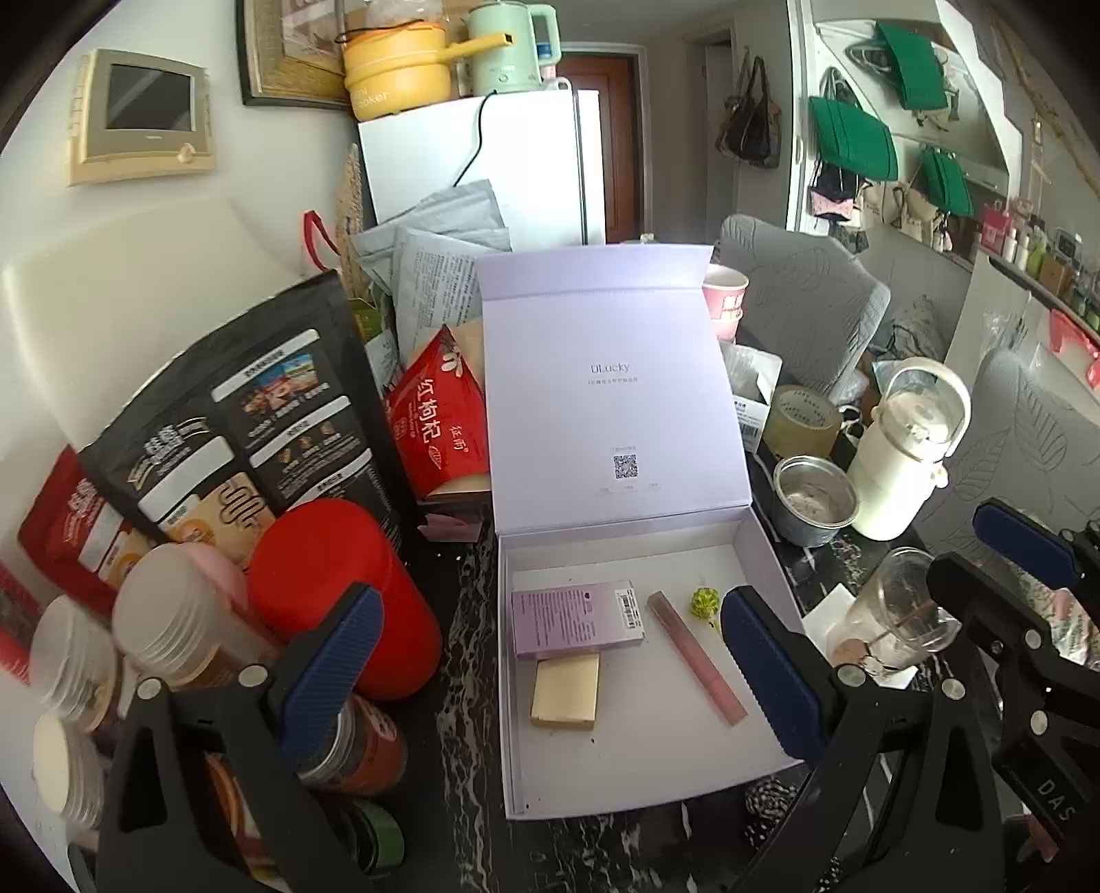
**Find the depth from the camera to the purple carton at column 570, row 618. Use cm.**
approx. 28.1 centimeters

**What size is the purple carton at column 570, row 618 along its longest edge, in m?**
approx. 0.090 meters

